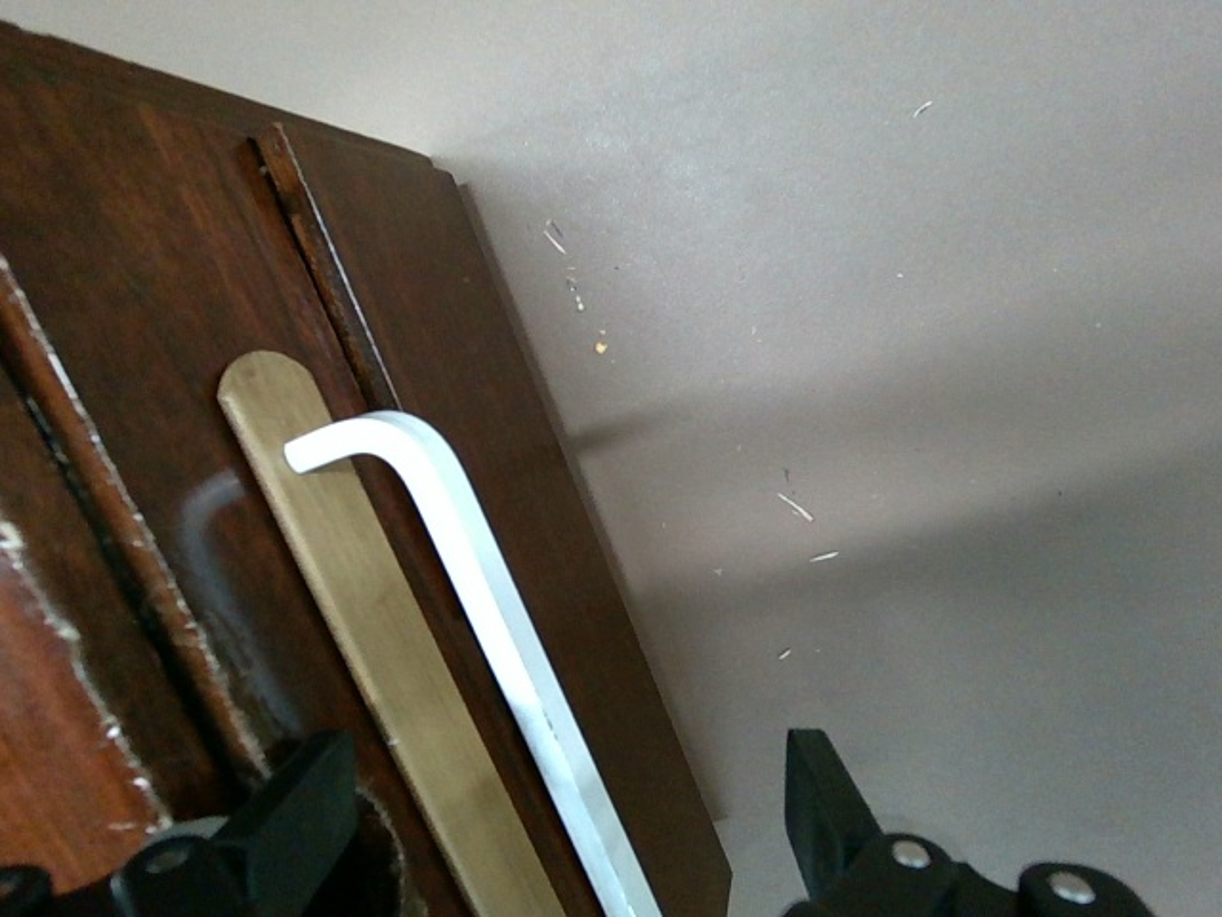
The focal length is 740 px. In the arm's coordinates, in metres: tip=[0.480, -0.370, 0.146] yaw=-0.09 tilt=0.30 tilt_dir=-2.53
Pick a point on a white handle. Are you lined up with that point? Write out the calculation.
White handle: pixel (396, 438)
Spot straight below the gripper: (570, 746)
Offset right in the picture: about -0.035 m
Offset up in the picture: about 0.069 m
Picture right, in the arm's axes = (cos(yaw), sin(yaw)) = (cos(-0.09), sin(-0.09)) = (0.996, -0.090)
Picture up, in the arm's axes = (-sin(yaw), cos(yaw)) = (0.090, 0.996)
Move = offset right * picture right + offset up * picture up = -0.035 * (0.996, -0.090) + 0.069 * (0.090, 0.996) = (-0.029, 0.072) m
Goal = tip + move = (0.480, -0.370) + (-0.029, 0.072) = (0.451, -0.298) m
Length of the move = sqrt((-0.029)^2 + 0.072^2) = 0.078 m
Lined up (within 0.02 m)? 0.078 >= 0.02, so no
